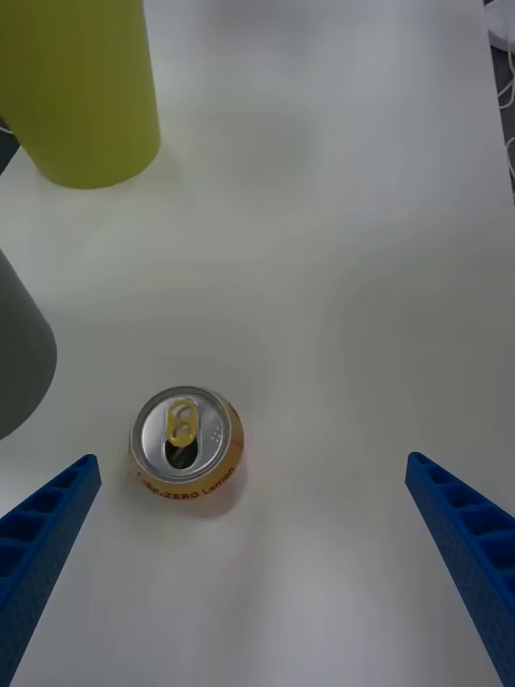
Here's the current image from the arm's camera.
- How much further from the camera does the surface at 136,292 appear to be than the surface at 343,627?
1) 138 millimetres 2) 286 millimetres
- 1) 138 millimetres
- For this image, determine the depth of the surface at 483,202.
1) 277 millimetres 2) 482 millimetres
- 2) 482 millimetres
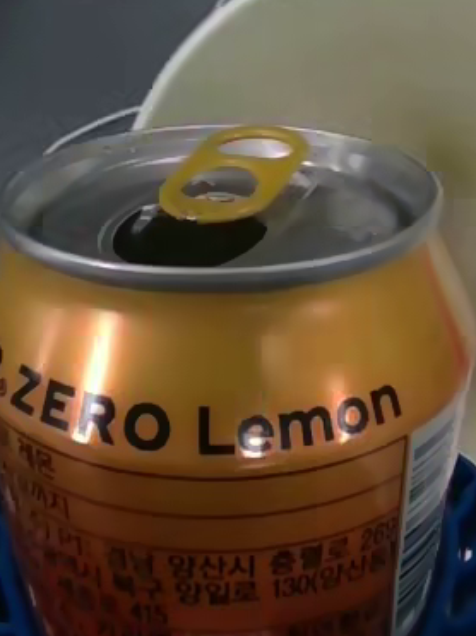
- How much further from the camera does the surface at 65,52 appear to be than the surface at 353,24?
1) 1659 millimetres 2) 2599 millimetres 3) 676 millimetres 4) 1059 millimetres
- 4) 1059 millimetres
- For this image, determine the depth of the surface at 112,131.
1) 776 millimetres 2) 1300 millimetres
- 2) 1300 millimetres
